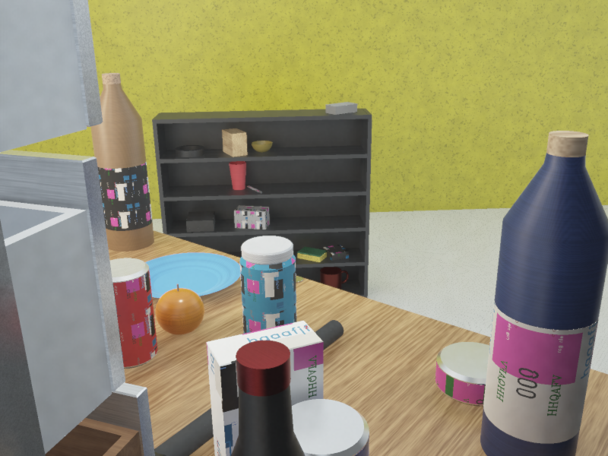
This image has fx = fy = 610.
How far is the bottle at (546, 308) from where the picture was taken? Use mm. 503 mm
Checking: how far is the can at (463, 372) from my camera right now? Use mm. 663 mm
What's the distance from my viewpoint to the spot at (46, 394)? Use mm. 330 mm
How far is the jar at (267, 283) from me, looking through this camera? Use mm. 730 mm
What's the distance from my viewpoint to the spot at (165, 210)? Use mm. 2316 mm
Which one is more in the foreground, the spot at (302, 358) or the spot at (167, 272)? the spot at (302, 358)
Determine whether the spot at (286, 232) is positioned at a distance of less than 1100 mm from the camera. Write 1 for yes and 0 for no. 0
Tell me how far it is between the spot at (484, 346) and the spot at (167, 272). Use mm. 529 mm
